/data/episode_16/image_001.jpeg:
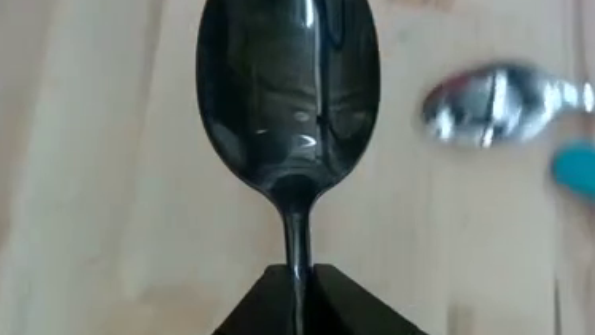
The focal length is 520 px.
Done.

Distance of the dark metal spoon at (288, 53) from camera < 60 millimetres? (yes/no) no
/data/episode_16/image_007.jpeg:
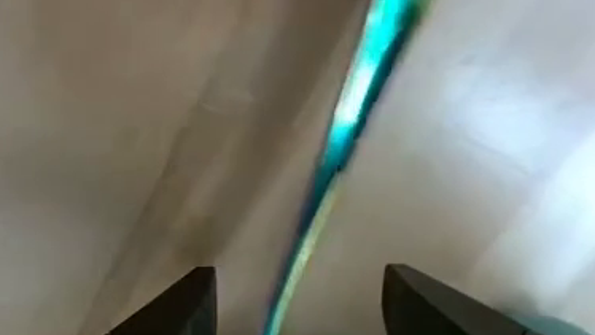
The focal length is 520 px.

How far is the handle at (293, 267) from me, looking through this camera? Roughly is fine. Around 130 millimetres.
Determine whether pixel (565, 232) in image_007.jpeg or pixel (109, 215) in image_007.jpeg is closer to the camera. Looks like pixel (109, 215) in image_007.jpeg.
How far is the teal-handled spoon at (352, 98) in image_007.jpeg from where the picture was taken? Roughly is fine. I'd say 113 millimetres.
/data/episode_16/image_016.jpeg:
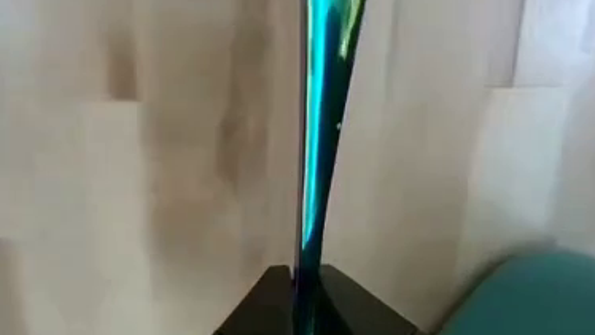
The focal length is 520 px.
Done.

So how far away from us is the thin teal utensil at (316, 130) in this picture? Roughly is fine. Its depth is about 94 millimetres.
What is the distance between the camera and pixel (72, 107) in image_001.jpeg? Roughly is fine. I'd say 210 millimetres.
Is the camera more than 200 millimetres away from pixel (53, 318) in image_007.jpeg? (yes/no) no
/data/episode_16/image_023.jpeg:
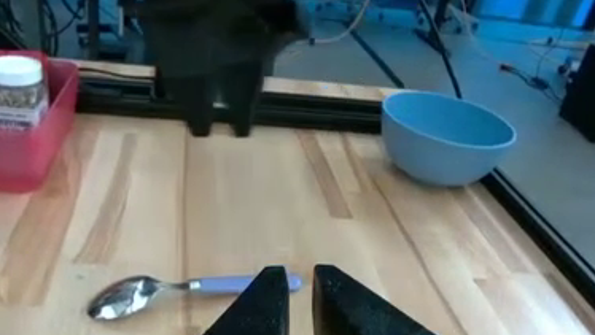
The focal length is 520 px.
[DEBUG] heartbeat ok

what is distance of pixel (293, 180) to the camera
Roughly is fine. Its depth is about 564 millimetres.
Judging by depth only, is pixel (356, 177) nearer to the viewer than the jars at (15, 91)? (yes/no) no
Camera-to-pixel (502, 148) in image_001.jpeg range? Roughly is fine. It's about 225 millimetres away.
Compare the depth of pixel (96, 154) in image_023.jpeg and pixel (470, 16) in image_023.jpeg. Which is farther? Pixel (470, 16) in image_023.jpeg lies farther out.
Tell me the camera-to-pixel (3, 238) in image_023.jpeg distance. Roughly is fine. I'd say 400 millimetres.
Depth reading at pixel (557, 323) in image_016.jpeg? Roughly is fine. It's roughly 193 millimetres from the lens.
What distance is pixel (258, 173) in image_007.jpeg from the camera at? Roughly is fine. 113 millimetres from the camera.
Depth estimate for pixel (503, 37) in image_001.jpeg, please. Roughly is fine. Close to 239 millimetres.
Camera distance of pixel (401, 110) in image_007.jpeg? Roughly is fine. It's roughly 119 millimetres from the lens.
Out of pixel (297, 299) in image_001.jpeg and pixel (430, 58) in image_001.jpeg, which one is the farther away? Pixel (430, 58) in image_001.jpeg is the farther one.
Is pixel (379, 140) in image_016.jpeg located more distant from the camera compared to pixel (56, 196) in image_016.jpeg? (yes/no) yes
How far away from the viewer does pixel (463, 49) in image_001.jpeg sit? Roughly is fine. I'd estimate 236 millimetres.
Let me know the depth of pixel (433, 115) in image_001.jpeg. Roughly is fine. Approximately 221 millimetres.
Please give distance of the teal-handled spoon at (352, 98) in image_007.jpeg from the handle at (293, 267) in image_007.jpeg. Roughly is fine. Somewhere around 45 millimetres.
